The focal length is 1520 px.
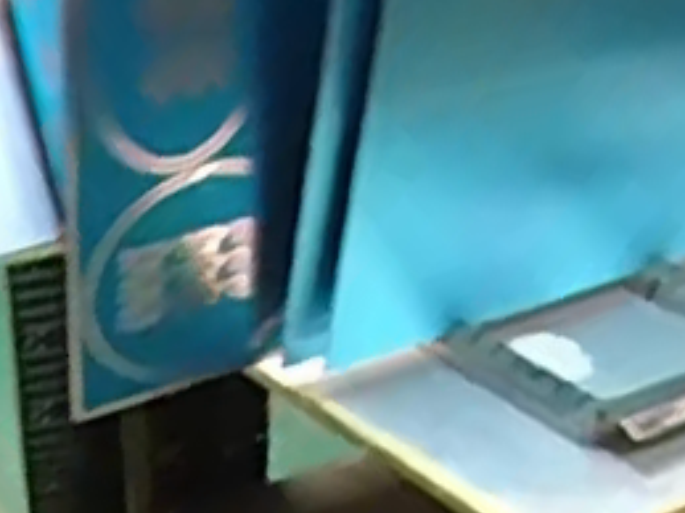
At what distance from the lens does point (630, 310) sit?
0.982 metres

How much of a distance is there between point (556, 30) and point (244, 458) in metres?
0.547

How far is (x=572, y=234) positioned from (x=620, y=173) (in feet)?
0.293

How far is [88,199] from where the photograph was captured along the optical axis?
0.785 metres

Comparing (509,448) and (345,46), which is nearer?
(345,46)

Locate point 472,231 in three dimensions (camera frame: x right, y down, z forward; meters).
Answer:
(0.106, -0.021, 1.267)

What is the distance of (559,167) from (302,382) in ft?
1.172

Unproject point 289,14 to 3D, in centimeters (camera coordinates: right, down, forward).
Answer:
(-2.7, -12.1, 76.3)

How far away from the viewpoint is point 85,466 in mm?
1327

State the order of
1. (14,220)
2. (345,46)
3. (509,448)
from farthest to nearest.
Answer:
1. (14,220)
2. (509,448)
3. (345,46)

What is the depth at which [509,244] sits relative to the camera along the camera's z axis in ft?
4.149

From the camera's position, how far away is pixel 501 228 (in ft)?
4.090

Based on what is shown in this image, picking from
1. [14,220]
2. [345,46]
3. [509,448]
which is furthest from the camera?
[14,220]

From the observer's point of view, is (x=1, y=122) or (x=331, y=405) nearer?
(x=331, y=405)

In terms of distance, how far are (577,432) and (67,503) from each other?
0.648m

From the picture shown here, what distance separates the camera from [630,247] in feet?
3.897

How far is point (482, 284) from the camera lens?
1286mm

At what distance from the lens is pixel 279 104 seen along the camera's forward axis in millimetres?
796

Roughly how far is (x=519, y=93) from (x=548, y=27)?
73mm

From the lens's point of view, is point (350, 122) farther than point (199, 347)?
No

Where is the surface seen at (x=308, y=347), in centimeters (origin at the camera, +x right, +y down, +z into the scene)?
(-2.0, 5.3, 89.0)

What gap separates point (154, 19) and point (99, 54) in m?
0.034

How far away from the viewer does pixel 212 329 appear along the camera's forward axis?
906 millimetres
